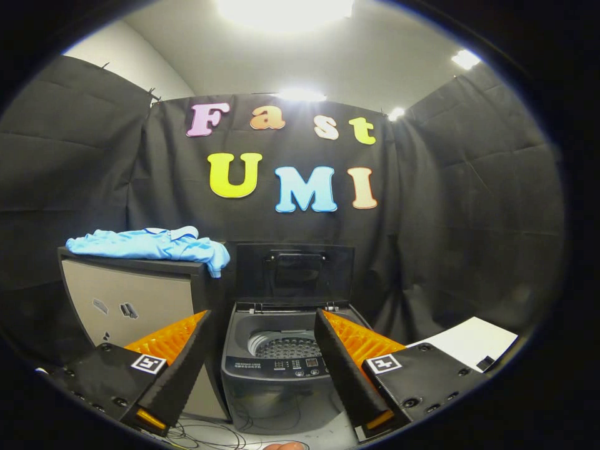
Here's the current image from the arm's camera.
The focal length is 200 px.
<question>Q: distance between the cabinet @ column 132, row 300 and pixel column 380, row 131, in mm? Return JSON.</question>
<answer>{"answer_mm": 1721}</answer>
<question>Between the washing machine @ column 277, row 369 and pixel column 380, row 131, which is further from where the shot was taken? Return JSON.</question>
<answer>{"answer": "pixel column 380, row 131"}</answer>
<question>Report the depth value at the cabinet @ column 132, row 300. Give it in mm. Return JSON.</question>
<answer>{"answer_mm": 261}</answer>
